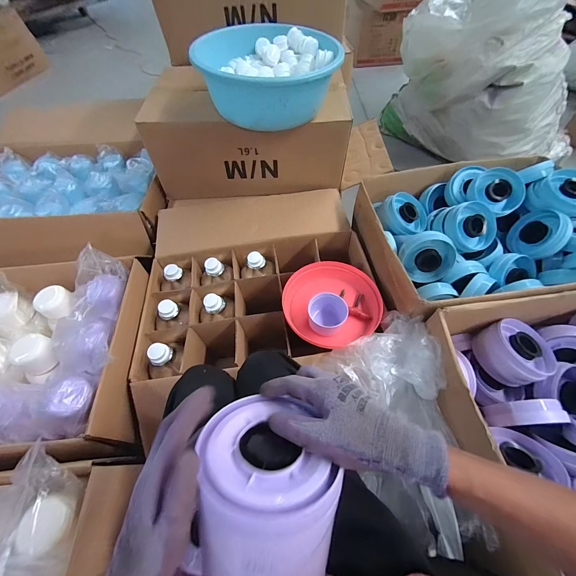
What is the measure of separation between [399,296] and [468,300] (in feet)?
0.445

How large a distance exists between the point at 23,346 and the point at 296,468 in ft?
2.468

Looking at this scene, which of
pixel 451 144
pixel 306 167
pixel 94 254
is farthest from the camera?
pixel 451 144

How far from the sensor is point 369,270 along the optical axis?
2.440 feet

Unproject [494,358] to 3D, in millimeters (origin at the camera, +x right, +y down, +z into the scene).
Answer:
(450, 153, 606)

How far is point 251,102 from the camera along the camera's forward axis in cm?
63.9

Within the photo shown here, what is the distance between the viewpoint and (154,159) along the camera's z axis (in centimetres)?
82.6

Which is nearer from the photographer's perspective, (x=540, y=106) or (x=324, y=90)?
(x=324, y=90)

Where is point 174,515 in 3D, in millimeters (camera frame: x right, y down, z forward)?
(-87, 174, 212)

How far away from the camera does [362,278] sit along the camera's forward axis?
2.317ft

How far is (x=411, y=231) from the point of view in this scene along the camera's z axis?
0.780 metres

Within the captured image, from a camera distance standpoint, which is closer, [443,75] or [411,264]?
[411,264]

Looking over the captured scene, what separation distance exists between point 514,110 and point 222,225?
113.8 cm

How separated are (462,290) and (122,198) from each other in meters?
1.033

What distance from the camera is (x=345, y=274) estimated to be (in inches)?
28.33

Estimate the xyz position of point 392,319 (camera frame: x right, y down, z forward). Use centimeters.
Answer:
(22.9, 6.8, 60.6)

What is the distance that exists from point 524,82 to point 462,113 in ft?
0.644

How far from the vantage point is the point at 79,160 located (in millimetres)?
1032

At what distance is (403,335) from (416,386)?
10.6 centimetres

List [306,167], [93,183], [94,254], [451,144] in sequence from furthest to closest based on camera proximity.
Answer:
[451,144] > [93,183] > [306,167] > [94,254]

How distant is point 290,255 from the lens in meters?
0.869

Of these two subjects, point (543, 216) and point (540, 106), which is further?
point (540, 106)

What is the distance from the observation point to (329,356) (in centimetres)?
59.9
